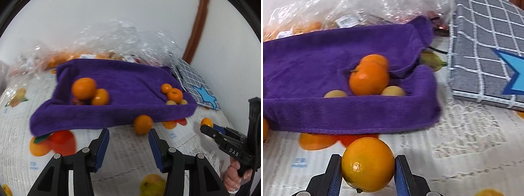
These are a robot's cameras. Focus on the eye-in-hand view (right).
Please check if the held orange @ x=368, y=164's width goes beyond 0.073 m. No.
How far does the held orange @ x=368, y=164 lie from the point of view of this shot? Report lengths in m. 0.104 m.
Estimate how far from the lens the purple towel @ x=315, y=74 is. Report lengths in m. 0.273 m.
